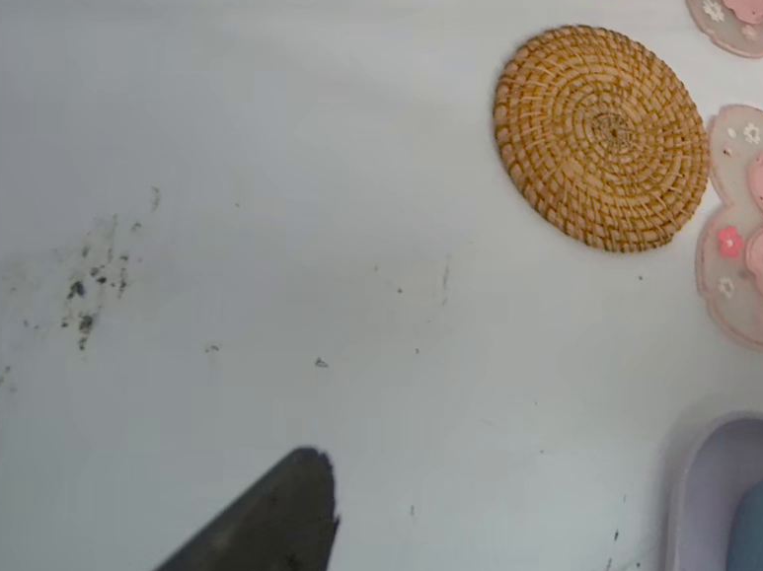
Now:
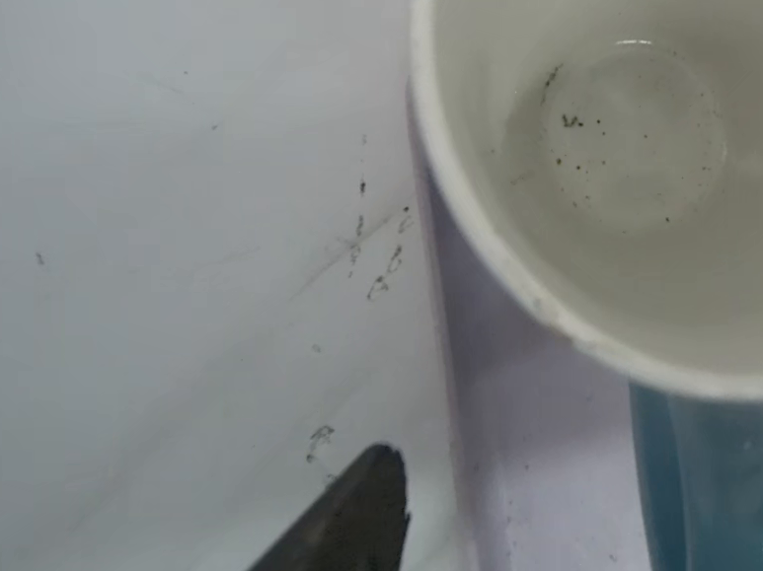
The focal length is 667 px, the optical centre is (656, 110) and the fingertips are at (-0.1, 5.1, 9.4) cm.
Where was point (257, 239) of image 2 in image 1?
[545, 550]
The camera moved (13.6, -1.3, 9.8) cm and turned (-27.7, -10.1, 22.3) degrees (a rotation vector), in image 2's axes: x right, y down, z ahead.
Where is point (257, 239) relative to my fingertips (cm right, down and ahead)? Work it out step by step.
In image 1: (545, 550)
Lens distortion: small
Corrected for the turn = (545, 550) rotated by (27.7, 10.1, -22.3) degrees = (761, 170)
Parallax in x = 761 - 257 = 504 px
Pixels from centre = 761 - 656 = 105 px
Depth = (focal length * move right - pixels from centre * move ahead) / parallax = (667 * 13.6 - 105 * 9.8) / 504 = (9071.2 - 1029) / 504 = 8042.2 / 504 = 16.0 cm
Right of the camera ~ -9.6 cm
Down from the camera ~ 2.9 cm
Offset = (right, down, depth) - fingertips = (-9.6, 2.9, 16.0) - (-0.1, 5.1, 9.4) = (-9.5, -2.2, 6.6) cm
Would the fingertips close on that exact spot? no
